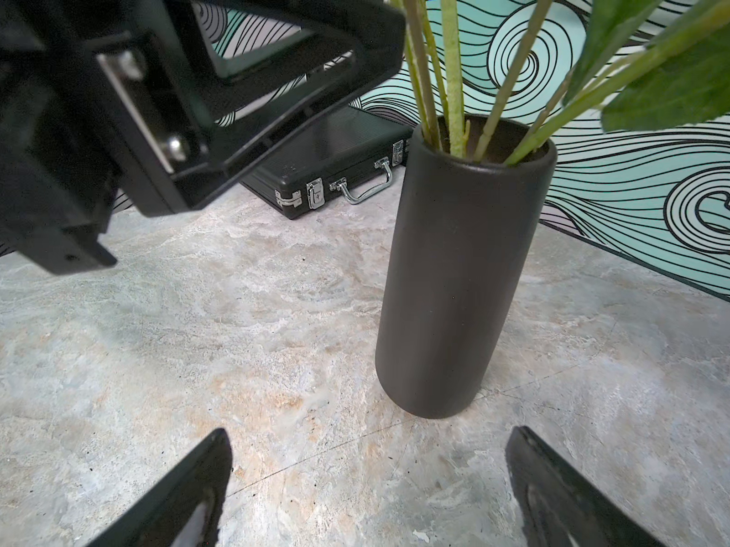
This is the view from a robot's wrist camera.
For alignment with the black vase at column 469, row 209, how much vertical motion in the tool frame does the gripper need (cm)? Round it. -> Looks like 4 cm up.
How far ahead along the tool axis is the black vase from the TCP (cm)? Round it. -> 9 cm in the pointing direction.
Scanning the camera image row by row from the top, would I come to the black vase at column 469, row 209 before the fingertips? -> Yes.
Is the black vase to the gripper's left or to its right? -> Right, I think.
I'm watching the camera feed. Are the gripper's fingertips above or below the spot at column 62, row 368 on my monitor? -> In the image, the gripper's fingertips are below the spot at column 62, row 368.
